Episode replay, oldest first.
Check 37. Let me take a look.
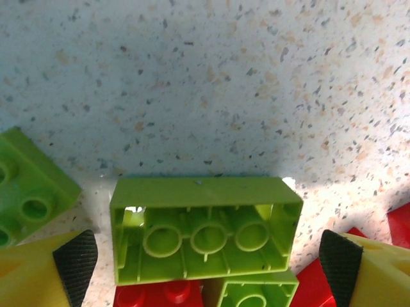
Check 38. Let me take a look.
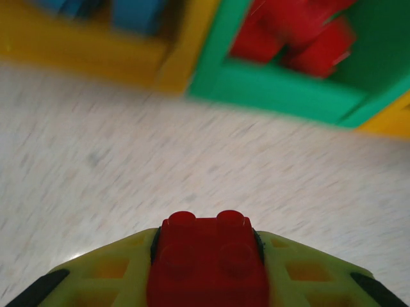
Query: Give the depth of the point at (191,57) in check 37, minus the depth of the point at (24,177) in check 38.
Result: -6.9 centimeters
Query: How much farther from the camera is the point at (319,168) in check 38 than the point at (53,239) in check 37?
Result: 12.8 centimeters
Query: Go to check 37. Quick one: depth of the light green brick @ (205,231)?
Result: 8.9 centimeters
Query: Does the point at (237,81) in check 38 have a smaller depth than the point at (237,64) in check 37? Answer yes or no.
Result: no
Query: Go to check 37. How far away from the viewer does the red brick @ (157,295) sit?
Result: 8.7 centimeters
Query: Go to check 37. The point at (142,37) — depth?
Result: 8.0 centimeters
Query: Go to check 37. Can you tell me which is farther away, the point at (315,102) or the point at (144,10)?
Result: the point at (315,102)
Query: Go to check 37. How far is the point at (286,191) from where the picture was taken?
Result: 9.2 centimeters
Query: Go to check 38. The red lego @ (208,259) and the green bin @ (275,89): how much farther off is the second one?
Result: 6.9 centimeters
